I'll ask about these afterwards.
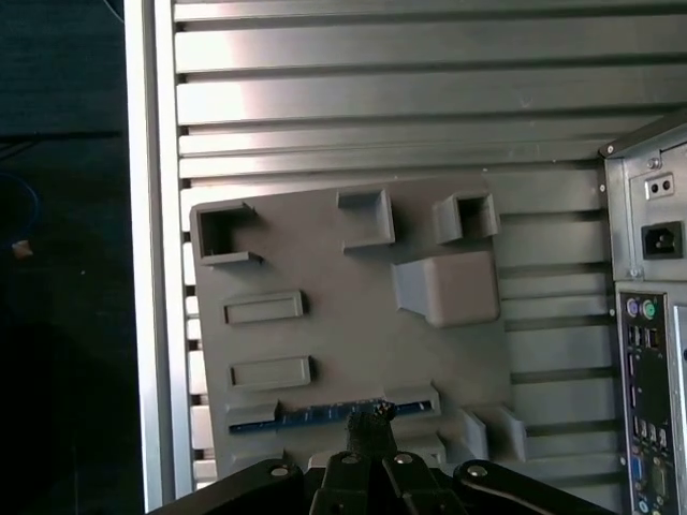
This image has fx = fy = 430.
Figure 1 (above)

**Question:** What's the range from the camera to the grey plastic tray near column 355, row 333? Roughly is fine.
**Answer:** 31 cm

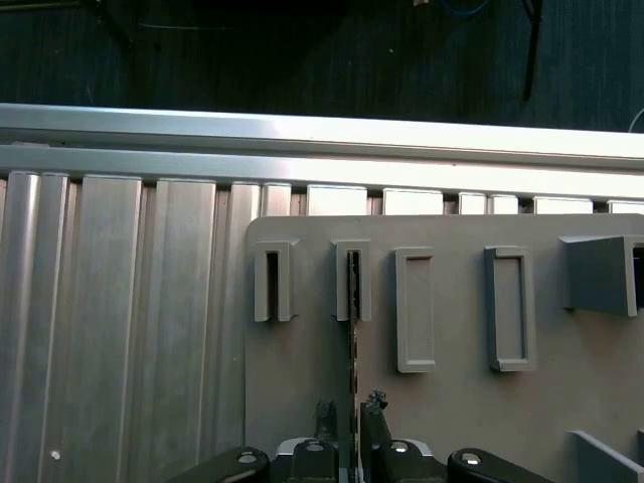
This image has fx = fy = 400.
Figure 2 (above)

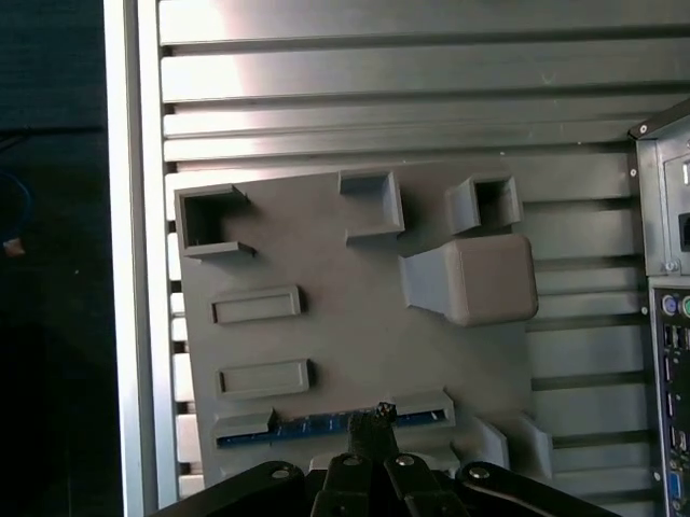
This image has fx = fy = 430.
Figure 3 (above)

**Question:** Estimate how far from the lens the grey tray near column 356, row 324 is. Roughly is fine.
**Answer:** 28 cm

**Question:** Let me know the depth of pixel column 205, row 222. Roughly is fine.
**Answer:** 27 cm

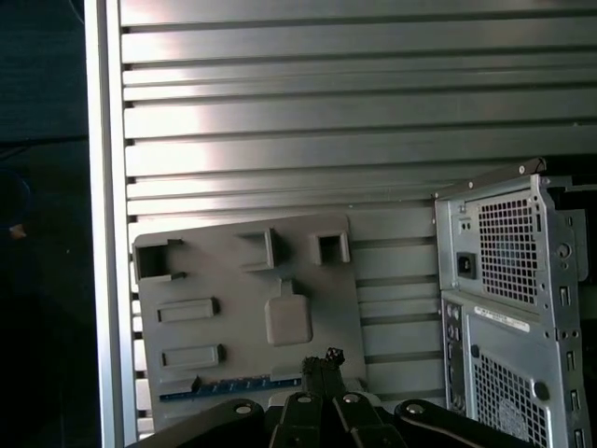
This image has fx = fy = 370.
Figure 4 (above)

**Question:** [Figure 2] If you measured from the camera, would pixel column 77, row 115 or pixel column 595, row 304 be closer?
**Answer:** Pixel column 595, row 304

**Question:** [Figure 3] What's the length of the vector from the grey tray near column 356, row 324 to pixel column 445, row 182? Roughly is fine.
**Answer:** 11 cm

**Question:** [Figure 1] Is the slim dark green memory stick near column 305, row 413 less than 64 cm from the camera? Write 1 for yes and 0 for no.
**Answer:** 1

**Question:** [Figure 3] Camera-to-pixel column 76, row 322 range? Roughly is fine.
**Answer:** 107 cm

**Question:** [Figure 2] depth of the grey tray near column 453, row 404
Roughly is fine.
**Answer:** 20 cm

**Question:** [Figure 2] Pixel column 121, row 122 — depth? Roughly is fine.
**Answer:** 21 cm

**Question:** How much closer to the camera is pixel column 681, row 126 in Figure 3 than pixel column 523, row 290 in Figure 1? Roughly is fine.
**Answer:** 6 cm

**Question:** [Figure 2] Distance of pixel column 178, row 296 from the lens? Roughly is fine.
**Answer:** 20 cm

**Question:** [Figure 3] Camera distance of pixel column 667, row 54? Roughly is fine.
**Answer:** 29 cm

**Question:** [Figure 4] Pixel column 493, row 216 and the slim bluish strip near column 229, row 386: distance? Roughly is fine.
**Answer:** 28 cm

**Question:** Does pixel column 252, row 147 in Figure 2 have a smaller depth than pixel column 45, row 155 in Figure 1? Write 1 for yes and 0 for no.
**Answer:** 1

